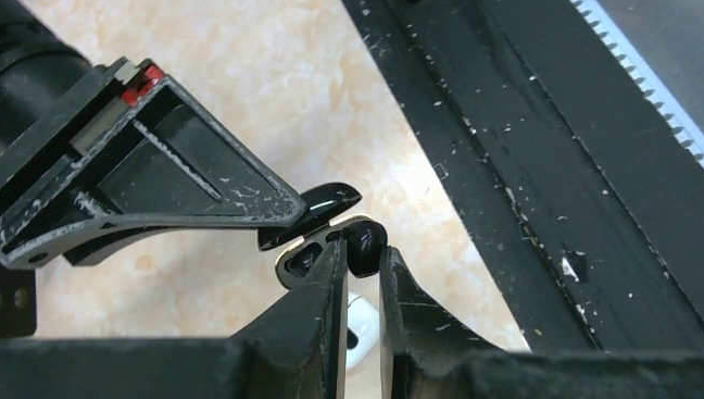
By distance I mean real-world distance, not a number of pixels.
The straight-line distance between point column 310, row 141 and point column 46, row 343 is 382 mm.
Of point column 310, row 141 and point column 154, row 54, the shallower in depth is point column 310, row 141.
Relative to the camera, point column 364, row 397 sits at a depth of 349 mm.
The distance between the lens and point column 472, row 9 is 382 mm.
